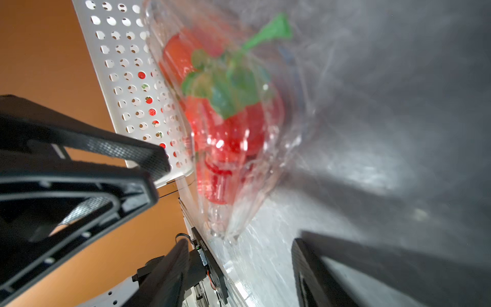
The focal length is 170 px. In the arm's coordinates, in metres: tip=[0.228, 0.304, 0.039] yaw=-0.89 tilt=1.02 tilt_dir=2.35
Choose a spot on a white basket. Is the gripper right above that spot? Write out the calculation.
White basket: pixel (115, 31)
Where the gripper would land: (279, 224)
Gap right in the image ≈ -0.234 m
Gap up in the image ≈ 0.099 m
Image right, in the arm's axes = (cos(yaw), sin(yaw)) = (cos(-0.89), sin(-0.89)) = (0.629, -0.777)
Image up, in the arm's axes = (-sin(yaw), cos(yaw)) = (0.777, 0.629)
Move = gap right · image right + gap up · image up = -0.234 · (0.629, -0.777) + 0.099 · (0.777, 0.629) = (-0.070, 0.244) m
New position = tip + move = (0.228, 0.304) + (-0.070, 0.244) = (0.158, 0.548) m
Distance to move = √((-0.070)² + 0.244²) = 0.254 m
Lined up (within 0.02 m)? 0.254 ≥ 0.02, so no
